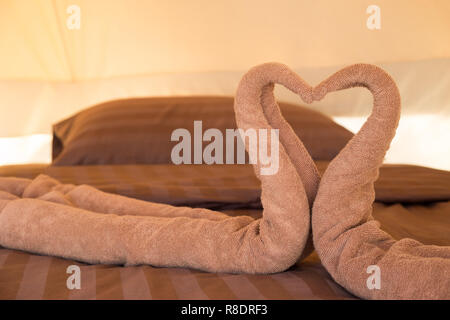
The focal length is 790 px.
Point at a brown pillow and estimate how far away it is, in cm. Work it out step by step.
Position in the image: (158, 124)
Edge pixels: (53, 133), (347, 130)
Apparent span = √((347 − 53)² + (133 − 130)²) = 294 px
Actual span ≈ 65.0 cm
Depth = focal length × actual span ÷ apparent span = 790 × 65.0 ÷ 294 = 174.7 cm
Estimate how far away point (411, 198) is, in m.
1.353
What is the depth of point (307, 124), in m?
1.753
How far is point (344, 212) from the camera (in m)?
0.944
